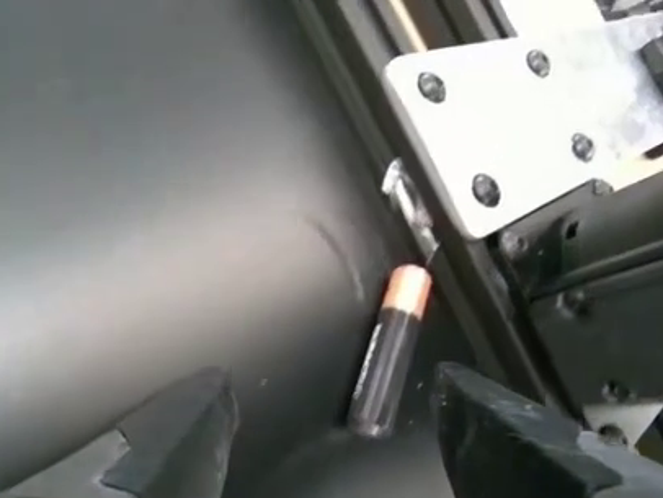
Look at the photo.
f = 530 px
The small battery has a width of 1.0 centimetres.
A ruler laid along the small battery would read about 4.3 centimetres.
From the viewpoint of this photo, the small battery is 12.4 centimetres away.
